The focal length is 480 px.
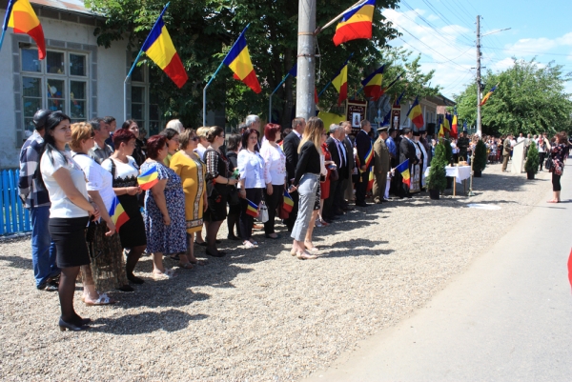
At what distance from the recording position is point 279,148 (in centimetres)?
738

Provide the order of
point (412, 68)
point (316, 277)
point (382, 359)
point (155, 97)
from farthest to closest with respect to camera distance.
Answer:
point (412, 68) > point (155, 97) > point (316, 277) > point (382, 359)

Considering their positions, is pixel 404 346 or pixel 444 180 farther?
pixel 444 180

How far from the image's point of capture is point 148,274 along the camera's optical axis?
18.8 ft

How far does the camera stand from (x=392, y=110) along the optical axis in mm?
15734

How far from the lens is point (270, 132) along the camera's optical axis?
23.2 ft

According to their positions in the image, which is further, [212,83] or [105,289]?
[212,83]

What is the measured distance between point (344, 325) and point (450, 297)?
1471 millimetres

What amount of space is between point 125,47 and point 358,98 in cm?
971

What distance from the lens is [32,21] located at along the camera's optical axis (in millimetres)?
6648

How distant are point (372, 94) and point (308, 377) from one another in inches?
474

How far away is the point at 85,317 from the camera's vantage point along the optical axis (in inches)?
171

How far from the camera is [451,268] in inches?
243

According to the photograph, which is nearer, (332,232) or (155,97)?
(332,232)

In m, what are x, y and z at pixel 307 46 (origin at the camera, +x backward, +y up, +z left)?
(-10.19, 3.09, -0.46)

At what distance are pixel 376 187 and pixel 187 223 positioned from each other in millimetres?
7001

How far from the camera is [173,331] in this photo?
406 centimetres

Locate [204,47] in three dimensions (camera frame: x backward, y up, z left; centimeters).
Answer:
(-1314, 396, 224)

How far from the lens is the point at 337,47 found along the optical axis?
1441 cm

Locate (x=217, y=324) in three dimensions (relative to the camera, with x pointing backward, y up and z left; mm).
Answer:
(-4234, -1182, 604)

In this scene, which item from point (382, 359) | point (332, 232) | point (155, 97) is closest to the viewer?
point (382, 359)

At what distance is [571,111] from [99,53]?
40850 mm

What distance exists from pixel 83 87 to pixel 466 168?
10.3 metres
